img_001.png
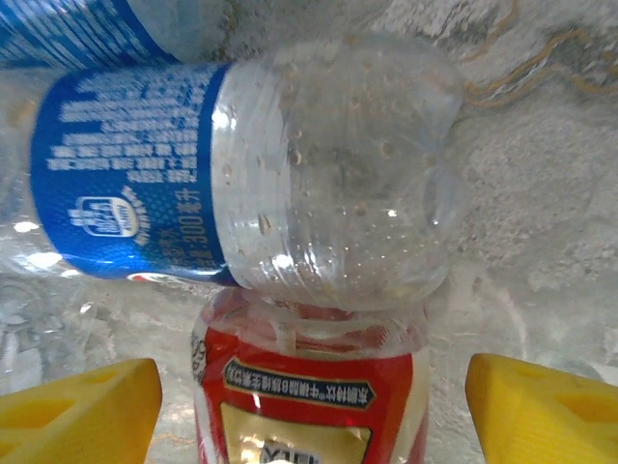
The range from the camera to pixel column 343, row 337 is 7.7 cm.
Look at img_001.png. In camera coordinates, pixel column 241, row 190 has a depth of 7.1 cm.
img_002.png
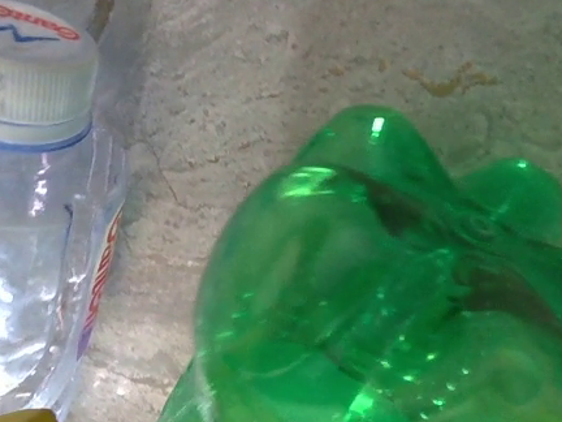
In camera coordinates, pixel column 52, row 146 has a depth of 10.8 cm.
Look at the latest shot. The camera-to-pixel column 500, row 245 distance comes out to 8.3 cm.
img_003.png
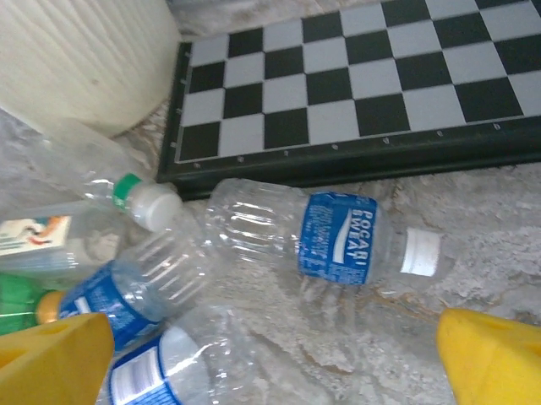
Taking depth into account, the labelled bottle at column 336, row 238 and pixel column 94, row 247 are 20.1 cm apart.
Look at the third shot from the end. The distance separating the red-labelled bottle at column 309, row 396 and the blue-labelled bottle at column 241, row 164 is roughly 4.7 cm.
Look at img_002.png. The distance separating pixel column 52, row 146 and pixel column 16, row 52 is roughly 1.9 cm.
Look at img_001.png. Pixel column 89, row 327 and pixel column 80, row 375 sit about 7.6 cm from each other.
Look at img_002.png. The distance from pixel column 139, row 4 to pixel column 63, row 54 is 2.5 cm.
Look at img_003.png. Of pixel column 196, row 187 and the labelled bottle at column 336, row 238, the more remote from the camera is pixel column 196, row 187.
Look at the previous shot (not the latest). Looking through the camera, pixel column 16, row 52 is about 9.9 cm away.
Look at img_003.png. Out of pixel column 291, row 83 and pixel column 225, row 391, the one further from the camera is pixel column 291, row 83.
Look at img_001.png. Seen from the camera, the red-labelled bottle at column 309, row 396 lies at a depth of 7.4 cm.
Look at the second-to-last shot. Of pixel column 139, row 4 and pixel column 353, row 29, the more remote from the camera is pixel column 139, row 4.
